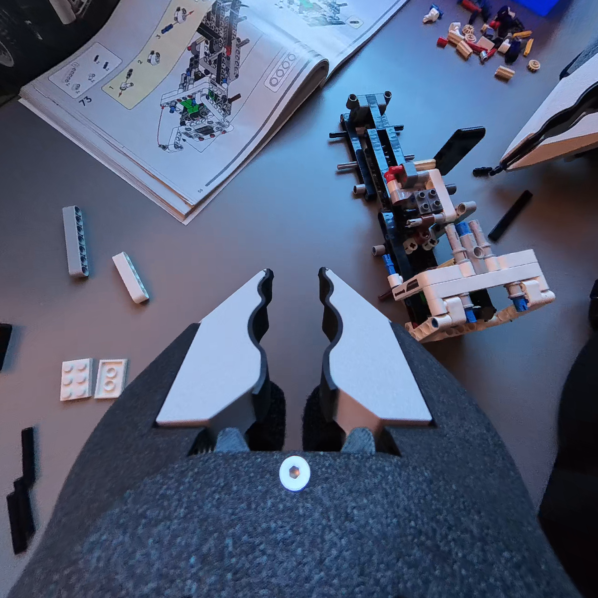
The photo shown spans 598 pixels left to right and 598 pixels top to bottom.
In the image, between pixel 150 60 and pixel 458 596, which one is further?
pixel 150 60

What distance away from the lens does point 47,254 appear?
0.180 m

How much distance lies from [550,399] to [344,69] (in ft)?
1.112

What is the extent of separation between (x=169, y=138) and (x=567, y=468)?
0.387 meters

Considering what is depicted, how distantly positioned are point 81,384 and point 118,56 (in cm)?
27.1

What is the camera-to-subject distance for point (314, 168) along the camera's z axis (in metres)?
0.217

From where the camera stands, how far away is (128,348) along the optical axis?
17.1 cm

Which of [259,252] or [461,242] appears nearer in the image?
[461,242]

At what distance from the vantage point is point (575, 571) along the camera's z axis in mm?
152

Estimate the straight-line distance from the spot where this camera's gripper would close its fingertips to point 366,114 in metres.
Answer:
0.167

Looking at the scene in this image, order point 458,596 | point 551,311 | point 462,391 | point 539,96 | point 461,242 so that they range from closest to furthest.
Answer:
point 458,596, point 462,391, point 461,242, point 551,311, point 539,96

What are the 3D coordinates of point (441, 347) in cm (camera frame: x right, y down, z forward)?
(10.9, 3.7, 19.2)

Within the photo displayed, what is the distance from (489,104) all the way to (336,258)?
23.6 centimetres

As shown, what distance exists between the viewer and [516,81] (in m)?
0.264

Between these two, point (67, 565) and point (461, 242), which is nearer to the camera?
point (67, 565)

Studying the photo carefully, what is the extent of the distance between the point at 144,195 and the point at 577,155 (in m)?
0.361

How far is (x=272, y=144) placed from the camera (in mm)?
218

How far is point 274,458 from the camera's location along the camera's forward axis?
52 millimetres

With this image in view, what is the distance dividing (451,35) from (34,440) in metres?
0.497

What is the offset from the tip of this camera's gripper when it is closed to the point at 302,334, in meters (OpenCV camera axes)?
(0.003, 0.041, 0.031)

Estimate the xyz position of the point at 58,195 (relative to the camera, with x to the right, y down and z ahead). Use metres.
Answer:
(-0.182, -0.078, 0.190)

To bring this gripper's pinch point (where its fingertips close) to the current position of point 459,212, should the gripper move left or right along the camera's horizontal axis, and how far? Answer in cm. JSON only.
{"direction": "right", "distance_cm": 10.3}

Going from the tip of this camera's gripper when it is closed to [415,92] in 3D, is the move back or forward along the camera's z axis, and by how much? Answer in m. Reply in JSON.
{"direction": "forward", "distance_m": 0.094}

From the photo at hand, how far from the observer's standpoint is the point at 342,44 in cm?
24.5

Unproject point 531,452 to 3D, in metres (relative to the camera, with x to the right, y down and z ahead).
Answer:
(0.167, 0.110, 0.180)

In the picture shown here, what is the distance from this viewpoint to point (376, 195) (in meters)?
0.212

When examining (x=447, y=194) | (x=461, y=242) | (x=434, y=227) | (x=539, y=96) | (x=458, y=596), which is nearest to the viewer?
(x=458, y=596)
